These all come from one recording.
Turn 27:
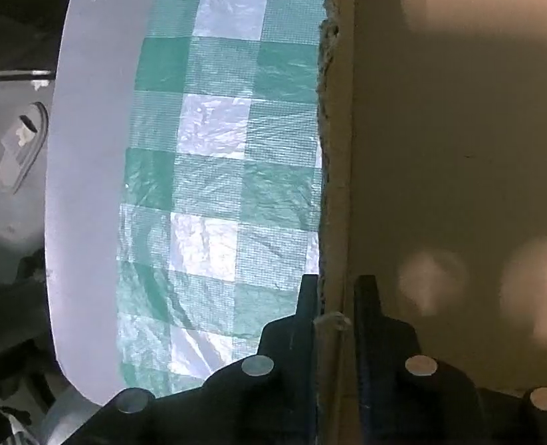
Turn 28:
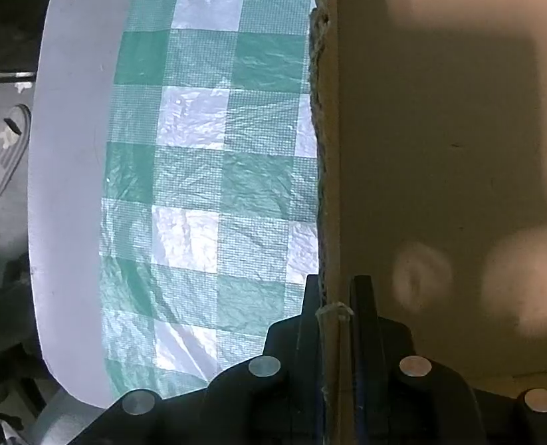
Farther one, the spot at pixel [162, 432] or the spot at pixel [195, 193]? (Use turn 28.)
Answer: the spot at pixel [195, 193]
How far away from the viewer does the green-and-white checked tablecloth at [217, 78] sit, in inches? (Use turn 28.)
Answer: around 7.3 inches
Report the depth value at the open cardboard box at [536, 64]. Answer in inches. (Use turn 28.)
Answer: around 6.3 inches
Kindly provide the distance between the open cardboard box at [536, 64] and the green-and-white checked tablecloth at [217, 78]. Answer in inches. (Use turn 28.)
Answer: around 6.3 inches
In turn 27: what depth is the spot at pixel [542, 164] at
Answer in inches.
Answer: around 6.4 inches
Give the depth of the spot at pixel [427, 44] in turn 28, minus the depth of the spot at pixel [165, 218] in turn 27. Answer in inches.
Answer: -1.3 inches
